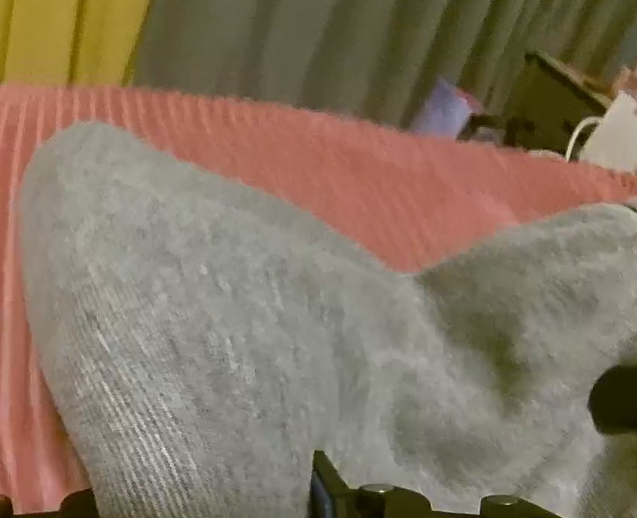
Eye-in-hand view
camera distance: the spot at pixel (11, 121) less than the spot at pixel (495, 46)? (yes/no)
Yes.
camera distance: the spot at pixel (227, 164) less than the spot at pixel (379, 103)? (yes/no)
Yes.
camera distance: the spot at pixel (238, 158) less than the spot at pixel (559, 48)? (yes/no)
Yes.
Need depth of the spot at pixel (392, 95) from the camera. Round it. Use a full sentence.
Along the camera's viewing axis, the spot at pixel (392, 95) is 4 ft out.
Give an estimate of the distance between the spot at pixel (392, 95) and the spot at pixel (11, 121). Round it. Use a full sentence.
As the crow flies, the spot at pixel (392, 95) to the spot at pixel (11, 121) is 4 ft.
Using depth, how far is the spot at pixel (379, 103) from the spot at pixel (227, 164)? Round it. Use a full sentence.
Measured point to point, the spot at pixel (379, 103) and the spot at pixel (227, 164) are 4 ft apart.
